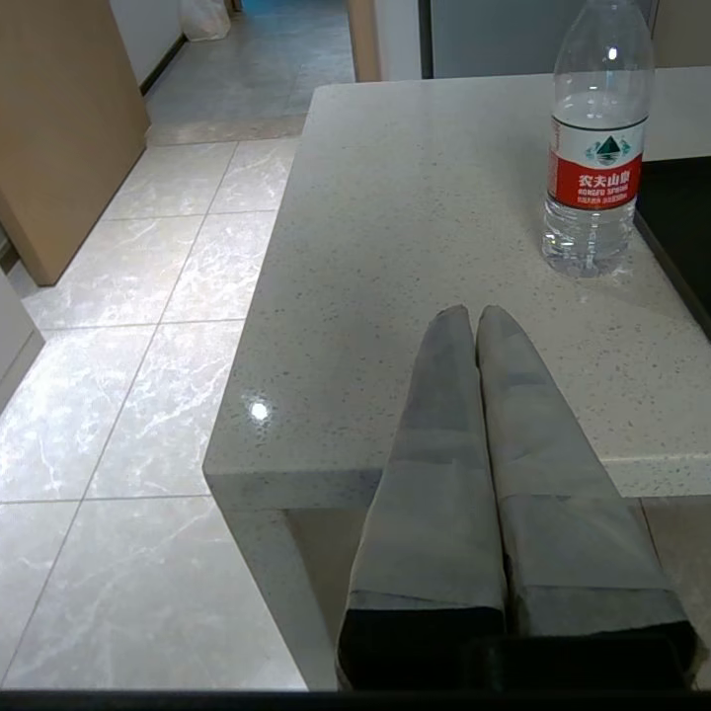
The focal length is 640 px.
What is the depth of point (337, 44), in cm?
412.0
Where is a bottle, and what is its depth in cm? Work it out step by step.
Position in the image: (603, 72)
Edge pixels: (552, 134), (643, 140)
Apparent span = sqrt((643 - 552)**2 + (140 - 134)**2) = 91 px
True span ~ 6.0 cm
Distance = focal length * true span / apparent span = 640 * 6.0 / 91 = 42.2 cm
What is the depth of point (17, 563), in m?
1.37
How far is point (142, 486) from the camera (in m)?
1.51
